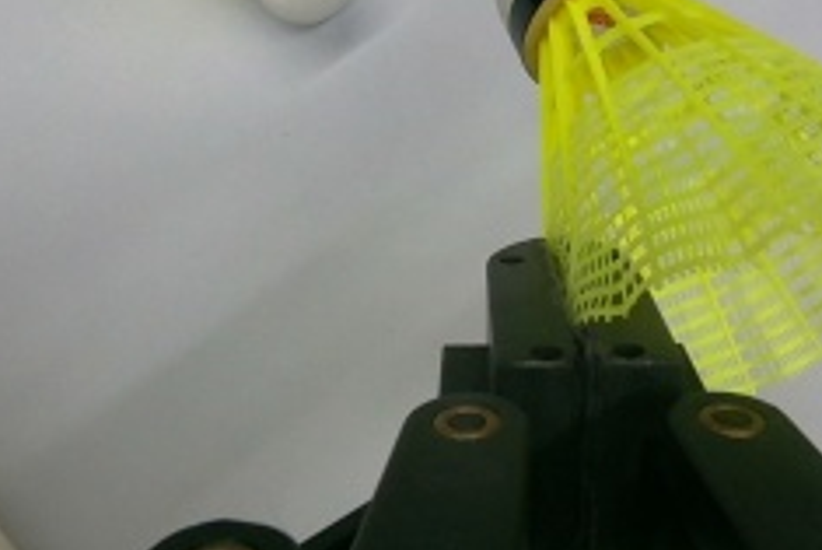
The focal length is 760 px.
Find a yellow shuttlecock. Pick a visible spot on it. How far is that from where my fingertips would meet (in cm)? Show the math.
Where the fingertips would meet: pixel (533, 300), depth ≈ 10.8 cm
Yellow shuttlecock: pixel (753, 197), depth ≈ 9.1 cm
Forward = object depth - fingertip depth = 9.1 - 10.8 = -1.7 cm
Right of the fingertips ≈ 2.6 cm
Down from the fingertips ≈ -1.1 cm
Distance = √(forward² + right² + down²) = √((-1.7)² + 2.6² + (-1.1)²) = 3.3 cm
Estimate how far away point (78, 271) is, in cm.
18.9
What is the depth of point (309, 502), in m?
0.188
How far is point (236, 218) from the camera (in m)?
0.195
